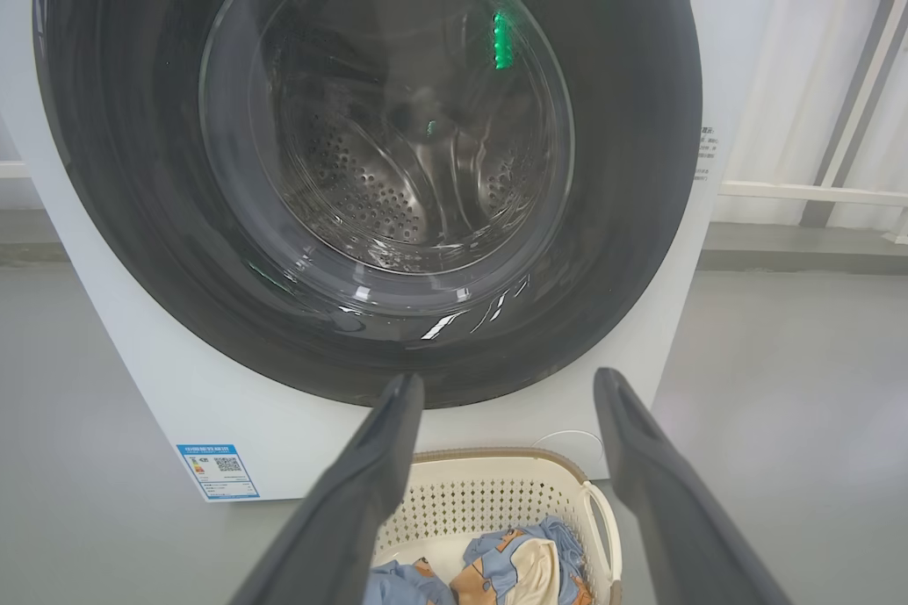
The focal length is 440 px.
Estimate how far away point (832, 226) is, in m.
1.334
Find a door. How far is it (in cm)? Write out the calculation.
Position in the image: (644, 219)
Endpoints: (83, 204), (685, 204)
Span in pixels = 685 - 83 = 602 px
True span ≈ 45.1 cm
Distance = focal length * true span / span in pixels = 440 * 45.1 / 602 = 33.0 cm
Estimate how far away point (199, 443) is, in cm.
49.1
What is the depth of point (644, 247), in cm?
37.2
